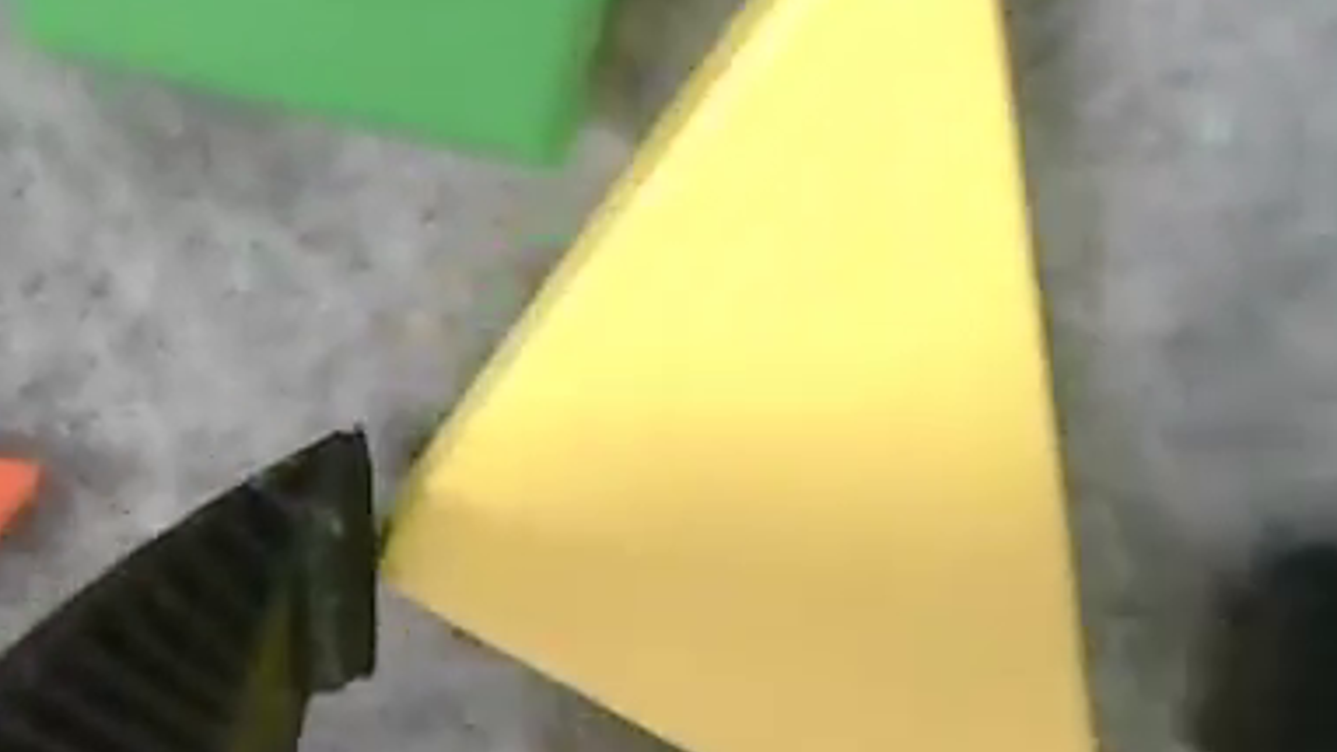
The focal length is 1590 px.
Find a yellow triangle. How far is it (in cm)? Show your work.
Position in the image: (817, 410)
Endpoints: (438, 427), (1046, 350)
Span in the image = sqrt((1046 - 438)^2 + (427 - 350)^2) = 613 px
Real span: about 4.1 cm
Distance from the camera = focal length * real span / span in the image = 1590 * 4.1 / 613 = 10.6 cm
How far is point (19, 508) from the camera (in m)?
0.123
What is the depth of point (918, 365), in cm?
10.2
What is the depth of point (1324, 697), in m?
0.096
